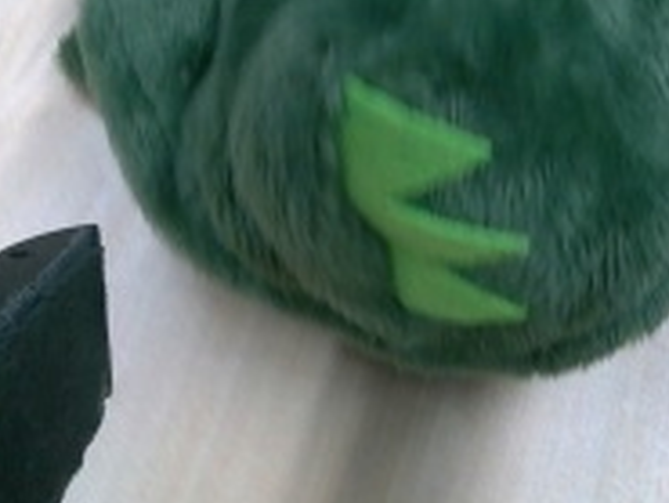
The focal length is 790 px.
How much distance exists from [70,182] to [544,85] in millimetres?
116

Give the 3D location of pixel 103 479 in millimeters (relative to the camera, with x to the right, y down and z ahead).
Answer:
(-47, 46, 160)

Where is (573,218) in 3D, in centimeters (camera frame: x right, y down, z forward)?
(3.4, -0.5, 11.1)

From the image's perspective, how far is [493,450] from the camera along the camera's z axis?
0.165 metres

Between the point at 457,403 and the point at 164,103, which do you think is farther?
the point at 457,403

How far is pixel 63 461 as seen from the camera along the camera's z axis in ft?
0.283

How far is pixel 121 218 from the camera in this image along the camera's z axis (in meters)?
0.180

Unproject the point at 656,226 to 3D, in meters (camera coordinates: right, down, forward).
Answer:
(0.045, -0.004, 0.110)

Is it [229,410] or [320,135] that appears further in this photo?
[229,410]

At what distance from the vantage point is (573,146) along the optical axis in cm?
11.1

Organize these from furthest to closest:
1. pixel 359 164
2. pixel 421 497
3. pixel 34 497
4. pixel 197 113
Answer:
pixel 421 497
pixel 197 113
pixel 359 164
pixel 34 497

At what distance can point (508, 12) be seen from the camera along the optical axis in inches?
4.39

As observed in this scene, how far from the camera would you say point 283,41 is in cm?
11.4

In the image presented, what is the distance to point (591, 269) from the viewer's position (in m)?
0.113

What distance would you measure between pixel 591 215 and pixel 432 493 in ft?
0.250

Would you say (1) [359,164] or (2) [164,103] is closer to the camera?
(1) [359,164]

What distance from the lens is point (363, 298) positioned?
4.80 inches

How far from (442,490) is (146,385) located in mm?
65

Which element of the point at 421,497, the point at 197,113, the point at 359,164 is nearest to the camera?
the point at 359,164

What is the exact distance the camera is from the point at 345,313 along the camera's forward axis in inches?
5.15

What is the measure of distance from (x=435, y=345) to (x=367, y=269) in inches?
0.75

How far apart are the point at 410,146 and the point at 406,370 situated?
74 millimetres

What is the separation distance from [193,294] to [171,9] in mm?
65
